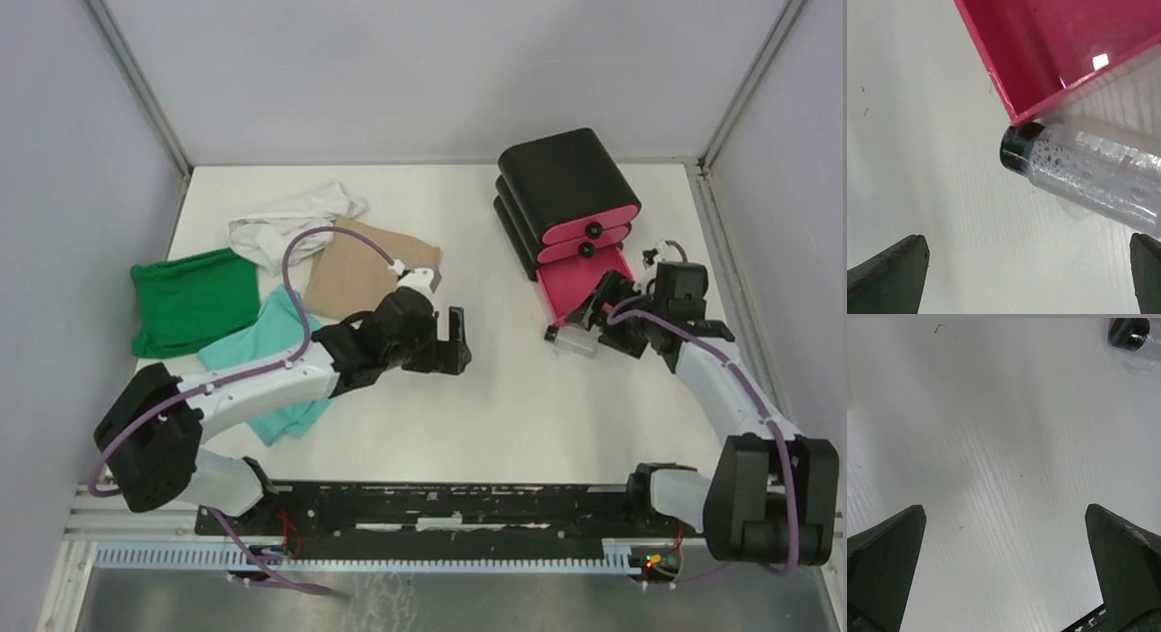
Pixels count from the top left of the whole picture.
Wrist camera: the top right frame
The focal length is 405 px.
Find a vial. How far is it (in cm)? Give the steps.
Location: (1103, 179)
Endpoints: (1078, 204), (1103, 138)
Span in the image = sqrt((1103 - 1078)^2 + (204 - 138)^2) = 71 px
True span ≈ 3.4 cm
Distance = focal length * true span / span in the image = 405 * 3.4 / 71 = 19.4 cm
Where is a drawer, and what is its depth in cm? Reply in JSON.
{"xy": [1103, 18], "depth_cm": 19.2}
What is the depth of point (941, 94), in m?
0.269
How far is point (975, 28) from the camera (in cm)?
18.8
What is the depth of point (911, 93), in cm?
28.6
